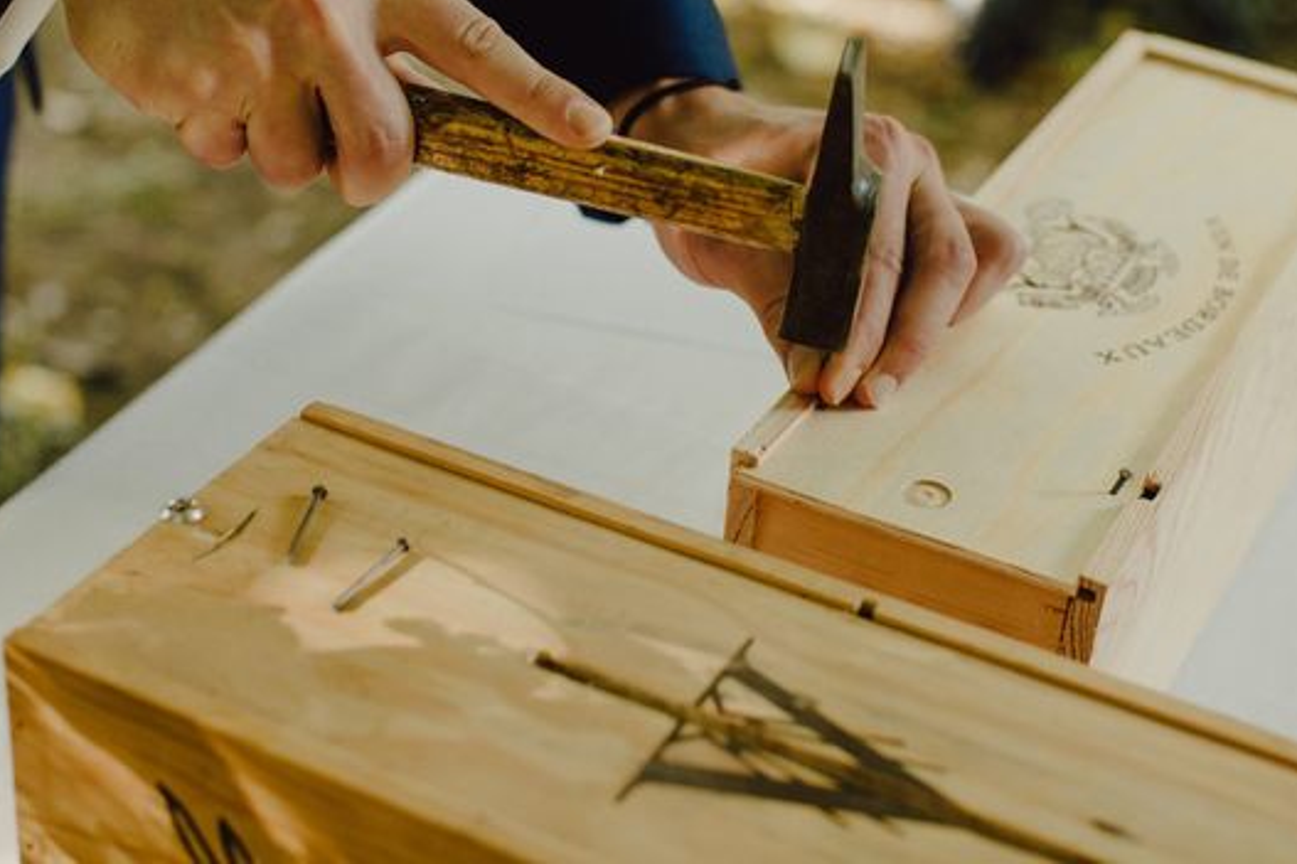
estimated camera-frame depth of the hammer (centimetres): 77.0
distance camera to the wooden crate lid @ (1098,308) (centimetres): 85.2
